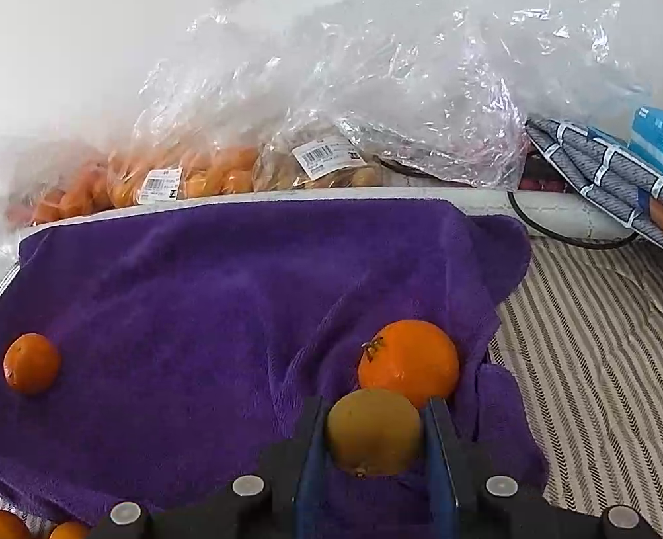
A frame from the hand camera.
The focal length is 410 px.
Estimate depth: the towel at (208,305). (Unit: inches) 9.5 in.
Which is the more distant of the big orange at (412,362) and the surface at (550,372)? The surface at (550,372).
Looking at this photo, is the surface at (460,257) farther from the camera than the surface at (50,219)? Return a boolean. False
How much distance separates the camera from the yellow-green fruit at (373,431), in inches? 3.9 in.
